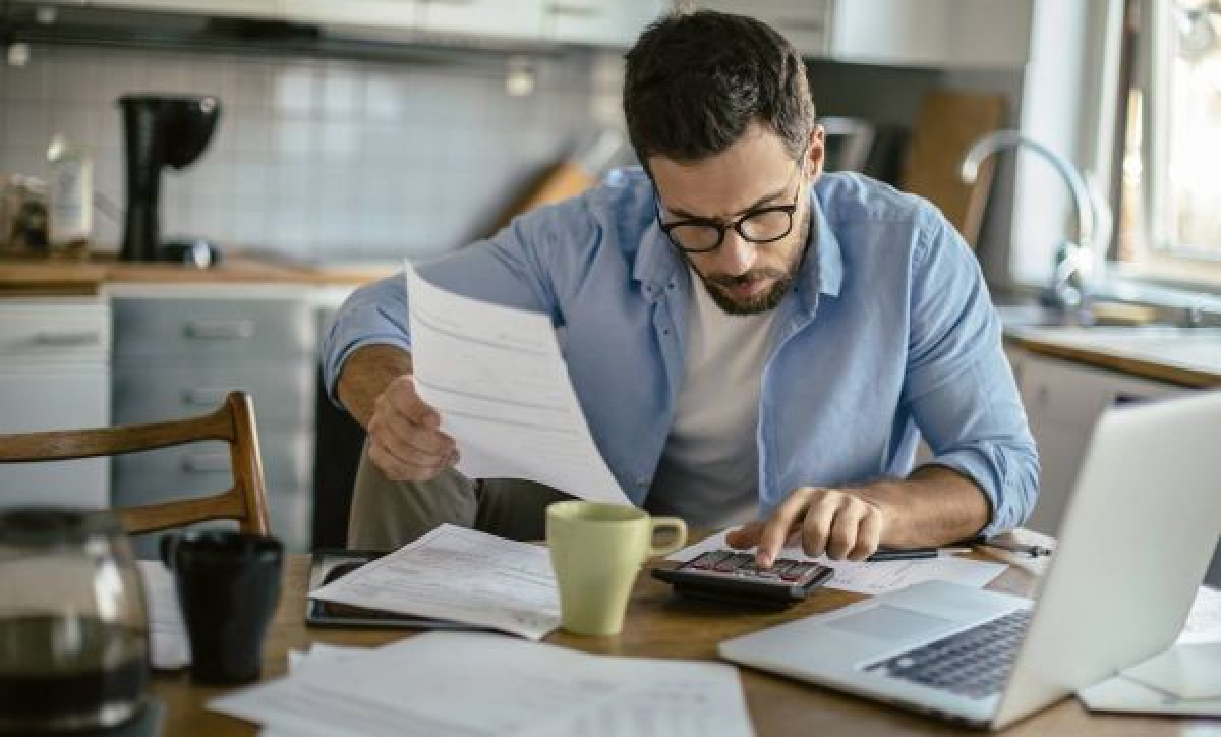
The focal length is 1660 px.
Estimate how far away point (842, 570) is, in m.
1.609
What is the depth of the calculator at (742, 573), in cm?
147.4
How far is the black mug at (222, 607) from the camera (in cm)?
119.7
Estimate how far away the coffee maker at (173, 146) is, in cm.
375.8
